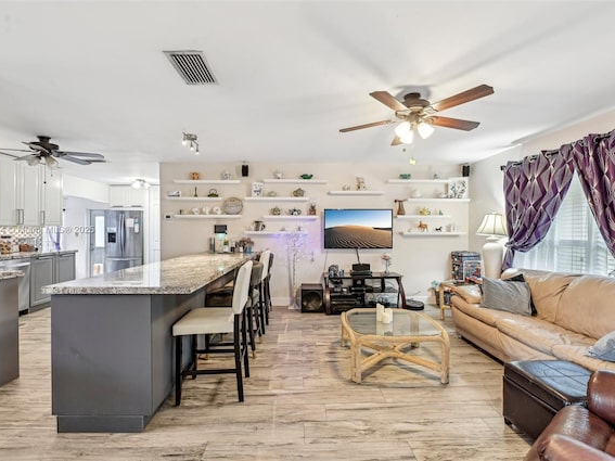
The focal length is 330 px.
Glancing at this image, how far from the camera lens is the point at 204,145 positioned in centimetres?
437

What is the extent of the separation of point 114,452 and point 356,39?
2.79 metres

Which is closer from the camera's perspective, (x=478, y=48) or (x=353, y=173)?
(x=478, y=48)

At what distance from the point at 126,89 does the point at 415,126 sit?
2.38m

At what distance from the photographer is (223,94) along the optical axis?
274 cm

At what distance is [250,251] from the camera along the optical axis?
529 centimetres

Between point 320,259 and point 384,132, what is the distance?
2438 mm

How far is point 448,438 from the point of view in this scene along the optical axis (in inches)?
80.5

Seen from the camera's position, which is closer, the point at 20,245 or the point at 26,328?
the point at 26,328

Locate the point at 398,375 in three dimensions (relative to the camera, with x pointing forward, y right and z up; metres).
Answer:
(2.87, 0.79, -1.26)

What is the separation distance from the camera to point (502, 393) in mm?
2377

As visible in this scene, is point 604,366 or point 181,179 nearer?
point 604,366

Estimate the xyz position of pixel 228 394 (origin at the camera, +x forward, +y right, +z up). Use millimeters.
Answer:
(2548, -615, -1268)

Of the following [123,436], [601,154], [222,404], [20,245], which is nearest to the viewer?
[123,436]

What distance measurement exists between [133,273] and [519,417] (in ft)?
9.25

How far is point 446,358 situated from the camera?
8.95 ft

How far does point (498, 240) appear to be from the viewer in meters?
4.75

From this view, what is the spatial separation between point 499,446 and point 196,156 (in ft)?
15.9

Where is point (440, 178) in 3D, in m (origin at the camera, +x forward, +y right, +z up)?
(5.63, 2.26, 0.88)

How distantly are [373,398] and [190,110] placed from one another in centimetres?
294

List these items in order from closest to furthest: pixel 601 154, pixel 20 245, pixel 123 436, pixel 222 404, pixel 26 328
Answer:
pixel 123 436 → pixel 222 404 → pixel 601 154 → pixel 26 328 → pixel 20 245

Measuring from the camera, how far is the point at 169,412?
2286 millimetres

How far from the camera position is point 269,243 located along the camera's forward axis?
5.49 metres
